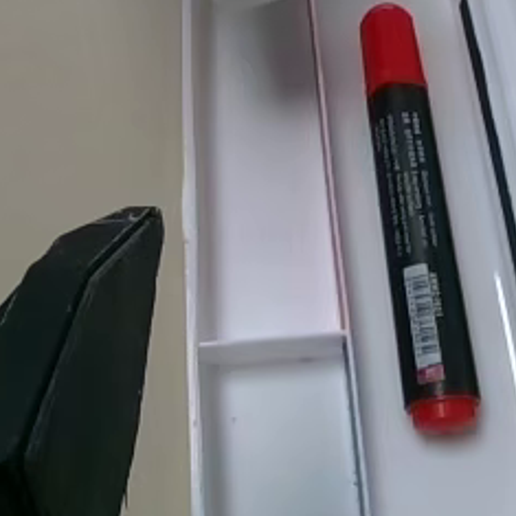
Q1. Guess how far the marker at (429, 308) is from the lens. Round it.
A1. About 21 cm.

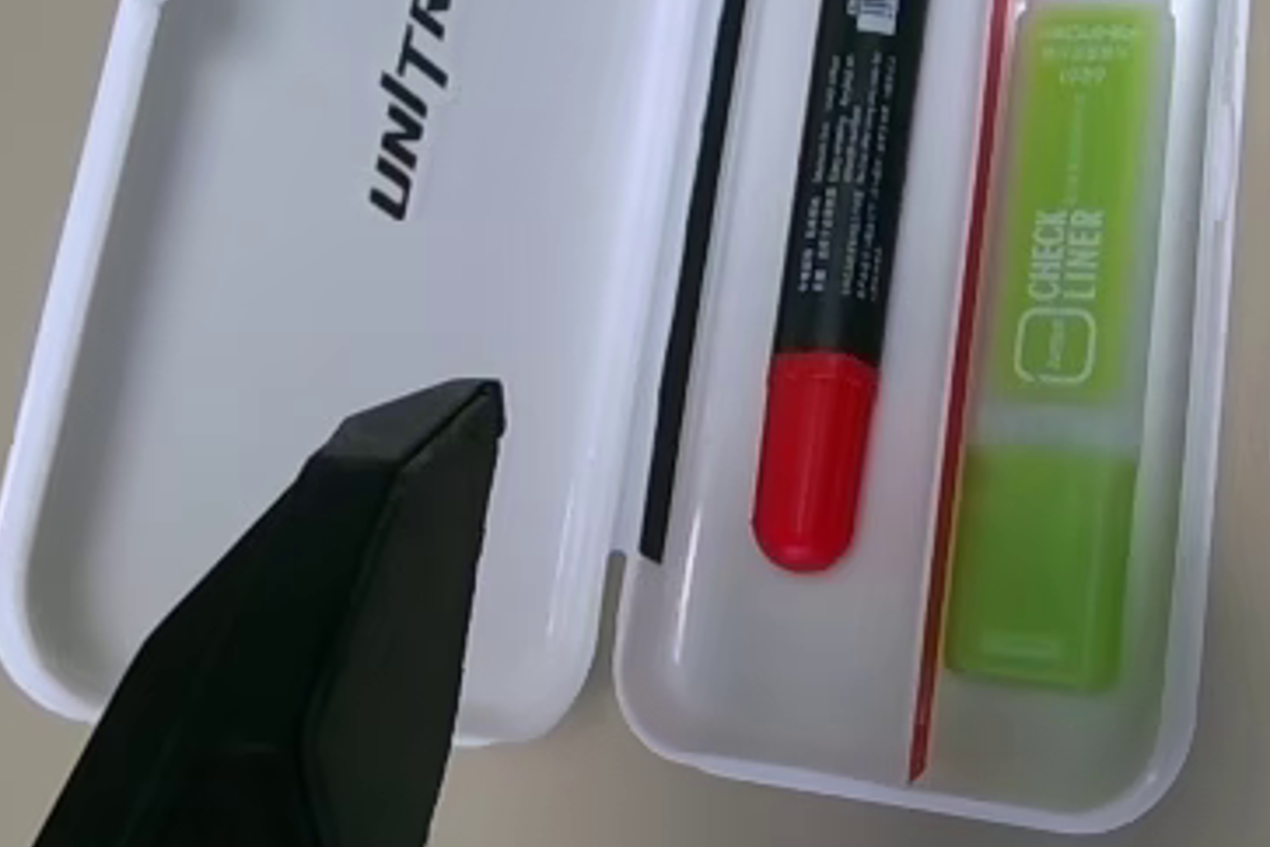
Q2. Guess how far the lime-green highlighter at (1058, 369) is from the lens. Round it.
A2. About 20 cm.

